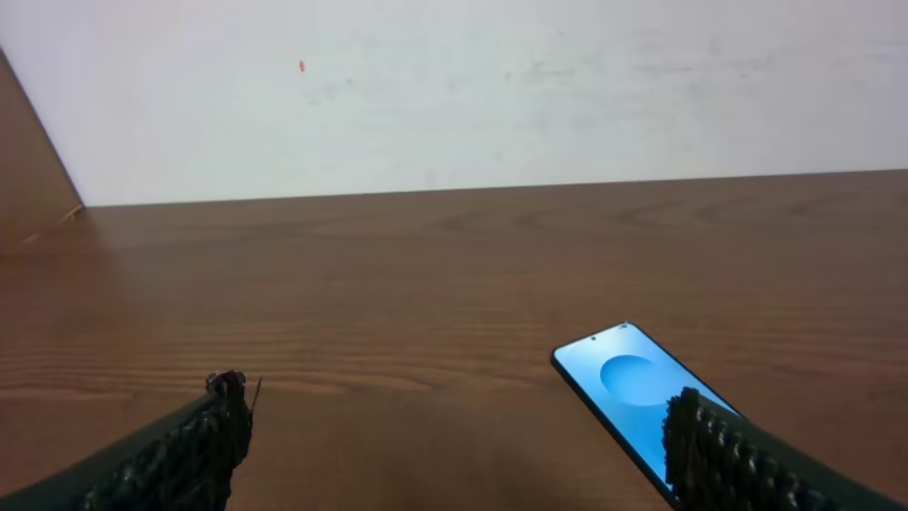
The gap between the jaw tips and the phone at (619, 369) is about 249 mm.
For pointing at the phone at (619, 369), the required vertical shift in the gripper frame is down.
